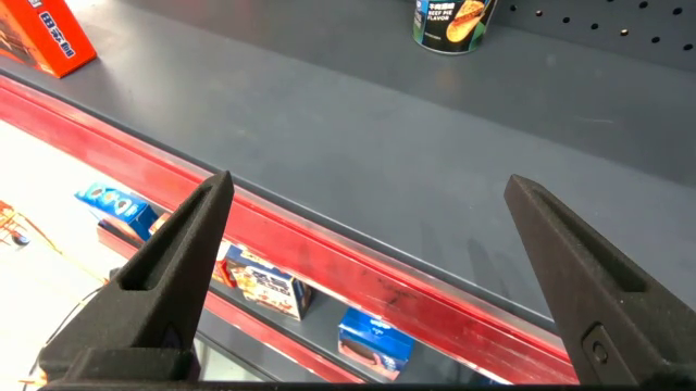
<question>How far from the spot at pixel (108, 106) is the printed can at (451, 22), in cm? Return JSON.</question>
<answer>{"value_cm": 30.5}</answer>
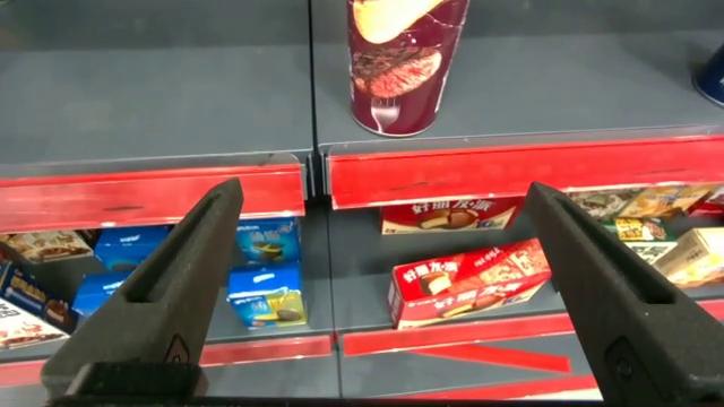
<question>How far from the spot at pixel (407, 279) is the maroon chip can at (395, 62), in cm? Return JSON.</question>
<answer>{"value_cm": 34.8}</answer>
